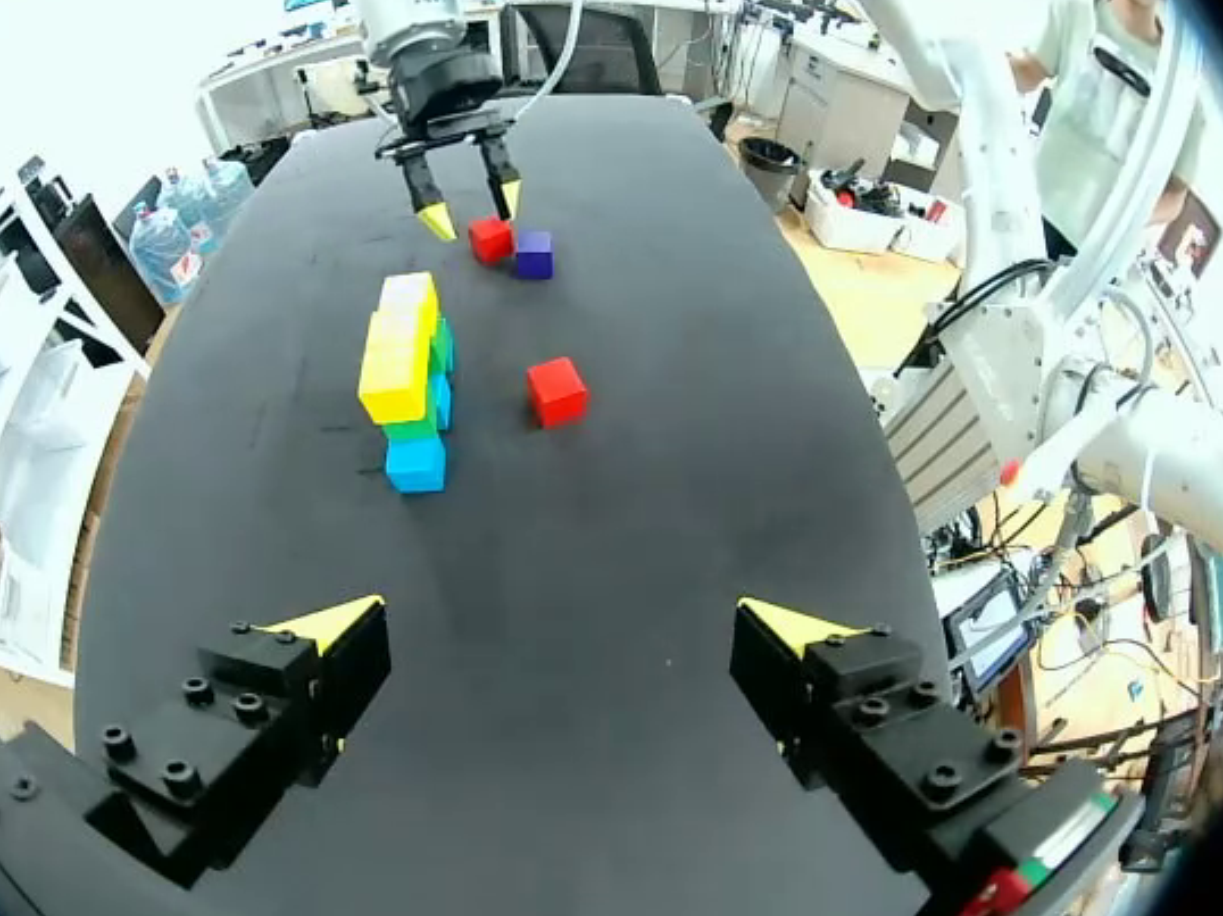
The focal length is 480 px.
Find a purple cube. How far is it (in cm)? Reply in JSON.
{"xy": [533, 244], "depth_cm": 38.5}
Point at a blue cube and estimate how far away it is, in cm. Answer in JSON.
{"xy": [412, 460], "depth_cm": 27.9}
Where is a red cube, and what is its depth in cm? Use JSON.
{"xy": [553, 385], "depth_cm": 30.7}
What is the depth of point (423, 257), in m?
0.427
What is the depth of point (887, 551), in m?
0.269
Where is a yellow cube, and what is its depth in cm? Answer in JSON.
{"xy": [392, 373], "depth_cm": 23.8}
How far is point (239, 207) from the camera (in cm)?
160.2
